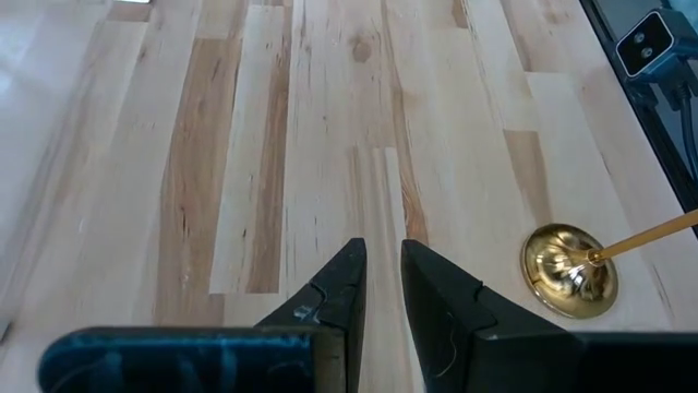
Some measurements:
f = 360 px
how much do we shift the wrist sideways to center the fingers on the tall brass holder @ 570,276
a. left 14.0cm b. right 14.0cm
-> b.
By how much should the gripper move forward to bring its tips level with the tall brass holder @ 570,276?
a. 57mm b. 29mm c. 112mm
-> c.
